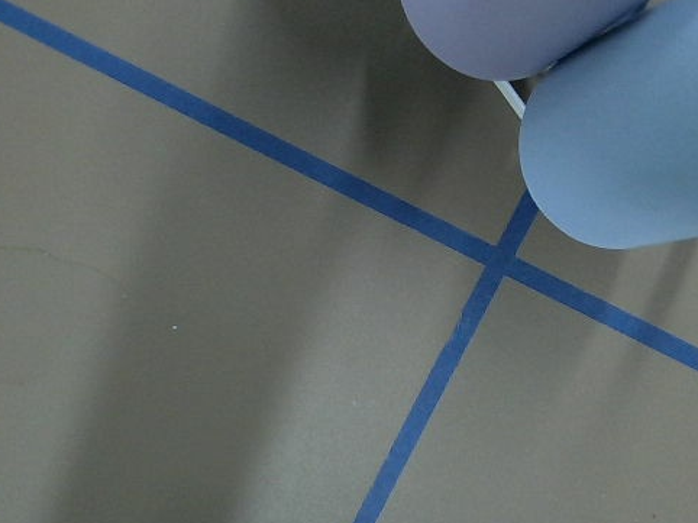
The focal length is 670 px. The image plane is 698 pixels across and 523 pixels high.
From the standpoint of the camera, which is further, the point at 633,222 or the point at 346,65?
the point at 346,65

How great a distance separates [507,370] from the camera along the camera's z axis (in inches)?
12.41

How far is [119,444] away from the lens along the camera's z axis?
1.080ft

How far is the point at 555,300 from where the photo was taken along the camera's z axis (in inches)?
12.27

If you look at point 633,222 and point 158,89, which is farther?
point 158,89

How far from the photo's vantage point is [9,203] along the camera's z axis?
0.323m

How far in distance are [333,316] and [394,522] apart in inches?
4.17

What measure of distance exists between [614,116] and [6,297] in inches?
11.16

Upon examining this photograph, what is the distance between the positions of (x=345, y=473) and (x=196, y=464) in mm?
73

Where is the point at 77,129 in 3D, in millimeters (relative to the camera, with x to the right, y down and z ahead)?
(-127, -62, 319)

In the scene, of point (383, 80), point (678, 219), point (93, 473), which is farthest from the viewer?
point (93, 473)

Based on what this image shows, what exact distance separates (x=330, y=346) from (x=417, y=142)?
0.105 m

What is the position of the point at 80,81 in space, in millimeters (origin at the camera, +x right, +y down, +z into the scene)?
(-125, -83, 317)

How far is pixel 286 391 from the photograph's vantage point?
12.68 inches

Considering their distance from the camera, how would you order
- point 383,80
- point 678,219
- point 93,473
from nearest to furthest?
point 678,219
point 383,80
point 93,473

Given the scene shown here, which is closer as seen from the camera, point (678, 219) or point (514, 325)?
point (678, 219)

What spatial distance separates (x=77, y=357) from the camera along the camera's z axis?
0.327m

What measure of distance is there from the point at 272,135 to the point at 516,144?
0.370ft

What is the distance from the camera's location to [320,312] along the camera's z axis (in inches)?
12.53

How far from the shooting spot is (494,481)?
12.58 inches

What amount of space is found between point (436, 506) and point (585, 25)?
0.751ft

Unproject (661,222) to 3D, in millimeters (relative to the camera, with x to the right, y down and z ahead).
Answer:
(92, -12, 194)

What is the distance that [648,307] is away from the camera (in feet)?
1.015
